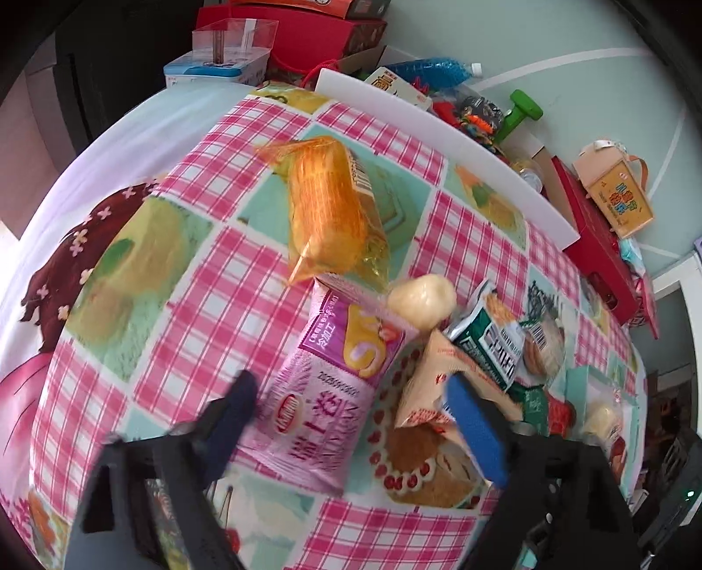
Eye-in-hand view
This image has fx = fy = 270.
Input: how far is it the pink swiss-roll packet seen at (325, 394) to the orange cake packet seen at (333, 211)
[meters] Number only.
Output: 0.086
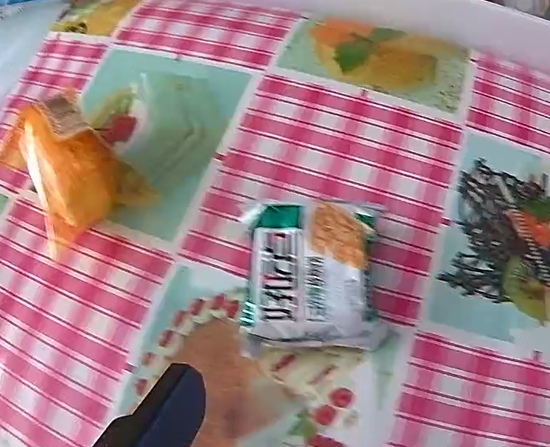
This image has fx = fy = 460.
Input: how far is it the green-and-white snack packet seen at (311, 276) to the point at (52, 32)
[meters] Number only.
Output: 0.295
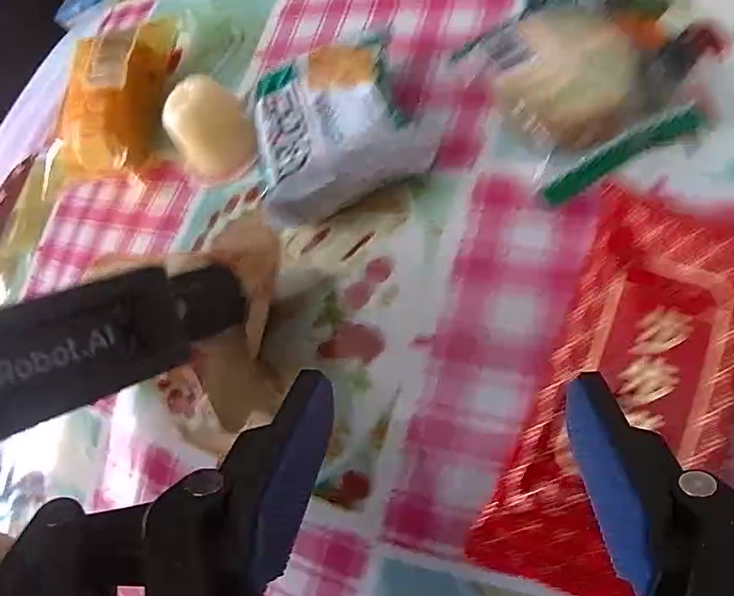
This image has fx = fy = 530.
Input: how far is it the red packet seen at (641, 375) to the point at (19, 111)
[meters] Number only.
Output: 0.498
